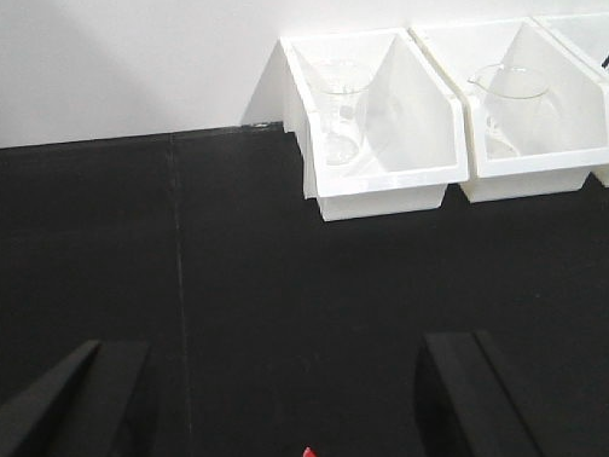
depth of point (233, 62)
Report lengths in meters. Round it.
Estimated at 0.70 meters.
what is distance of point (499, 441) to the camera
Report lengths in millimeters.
Depth: 84 millimeters.
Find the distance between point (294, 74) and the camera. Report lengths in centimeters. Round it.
Somewhere near 63 centimeters.
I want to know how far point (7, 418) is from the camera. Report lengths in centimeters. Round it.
8 centimeters.
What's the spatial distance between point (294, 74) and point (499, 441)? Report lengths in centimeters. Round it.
58 centimeters
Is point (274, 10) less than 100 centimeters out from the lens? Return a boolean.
True
